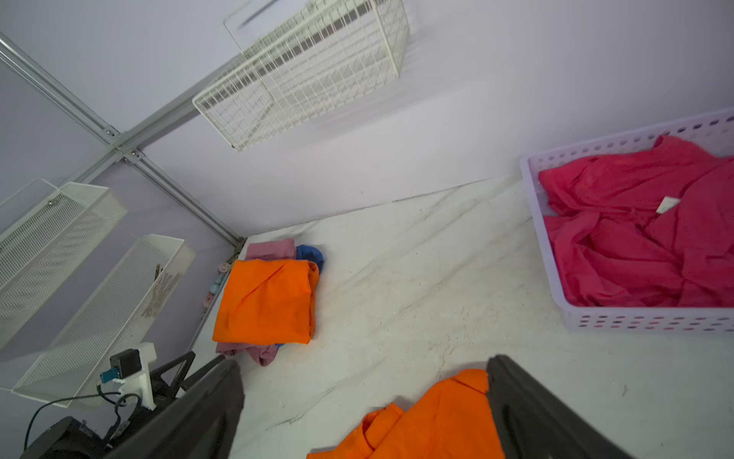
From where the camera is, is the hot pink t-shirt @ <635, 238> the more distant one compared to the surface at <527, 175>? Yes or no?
no

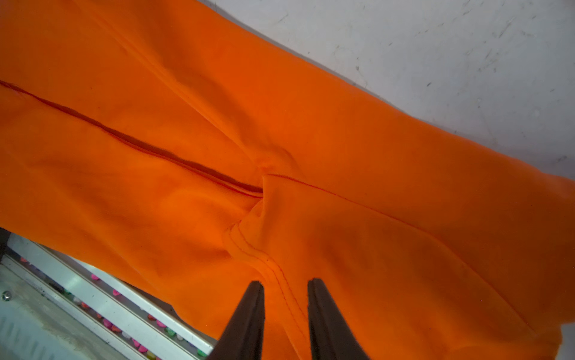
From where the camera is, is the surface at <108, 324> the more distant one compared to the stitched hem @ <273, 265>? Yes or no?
yes

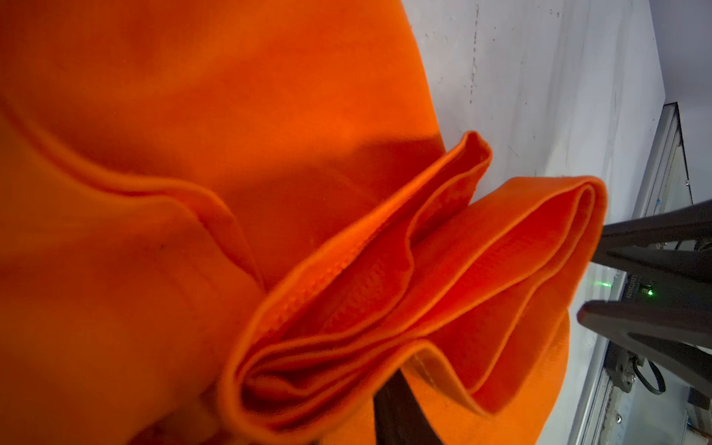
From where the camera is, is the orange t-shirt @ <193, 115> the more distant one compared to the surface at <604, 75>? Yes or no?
no

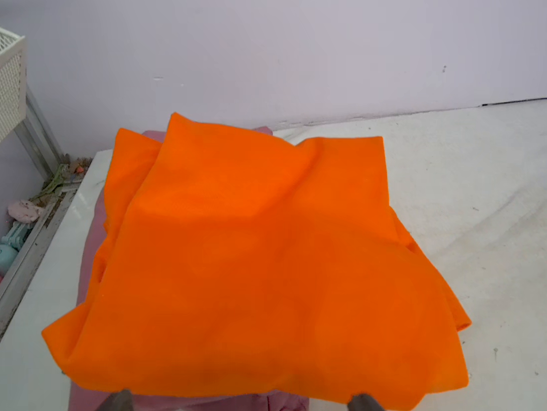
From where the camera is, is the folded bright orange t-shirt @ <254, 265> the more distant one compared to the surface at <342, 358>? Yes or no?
yes

